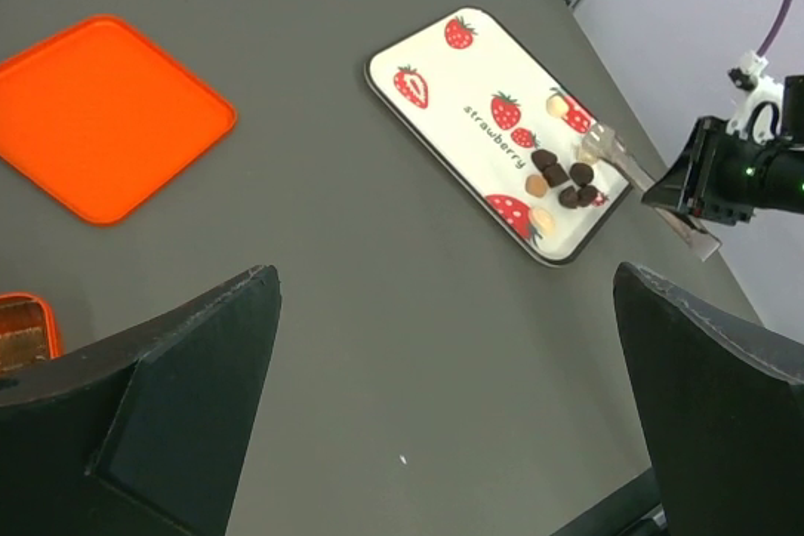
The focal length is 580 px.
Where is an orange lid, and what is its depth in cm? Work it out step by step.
Pixel: (94, 113)
Endpoints: (20, 55), (172, 175)
Size in the image = sqrt((172 - 20)**2 + (175 - 55)**2) = 194 px
True size ~ 18.5 cm
Depth = focal length * true size / size in the image = 580 * 18.5 / 194 = 55.3 cm
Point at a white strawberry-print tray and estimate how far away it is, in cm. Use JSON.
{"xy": [458, 80], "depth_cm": 77.6}
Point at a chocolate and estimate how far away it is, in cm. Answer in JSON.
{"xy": [579, 172], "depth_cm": 76.2}
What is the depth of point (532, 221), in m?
0.710
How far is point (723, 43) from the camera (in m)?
0.824
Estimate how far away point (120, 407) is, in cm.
7.9
